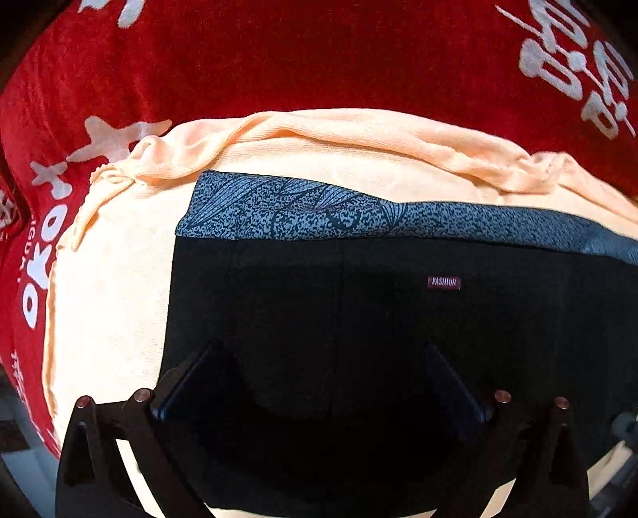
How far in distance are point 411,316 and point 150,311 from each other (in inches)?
6.58

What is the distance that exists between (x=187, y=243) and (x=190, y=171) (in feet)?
0.181

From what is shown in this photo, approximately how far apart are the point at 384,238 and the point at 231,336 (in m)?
0.108

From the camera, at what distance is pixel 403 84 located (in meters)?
0.121

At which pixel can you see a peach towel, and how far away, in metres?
(112, 279), 0.143 metres

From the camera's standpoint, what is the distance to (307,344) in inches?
5.25

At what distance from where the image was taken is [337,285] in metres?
0.143

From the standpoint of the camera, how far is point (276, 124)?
14.9 centimetres

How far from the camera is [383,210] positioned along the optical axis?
13.9 cm

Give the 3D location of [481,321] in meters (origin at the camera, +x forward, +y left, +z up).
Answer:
(0.132, -0.105, -0.032)

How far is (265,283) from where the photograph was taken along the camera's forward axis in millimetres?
142

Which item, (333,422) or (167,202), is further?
(167,202)

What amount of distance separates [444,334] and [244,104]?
208 millimetres

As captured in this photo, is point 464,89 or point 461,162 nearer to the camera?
point 464,89

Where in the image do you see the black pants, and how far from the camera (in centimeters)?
(359, 319), 13.8 centimeters

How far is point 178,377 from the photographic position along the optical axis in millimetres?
83

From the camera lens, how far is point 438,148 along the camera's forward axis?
14.4cm

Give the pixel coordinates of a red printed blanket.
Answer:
(319, 56)

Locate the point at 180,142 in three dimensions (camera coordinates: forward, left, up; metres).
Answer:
(0.149, 0.108, 0.101)
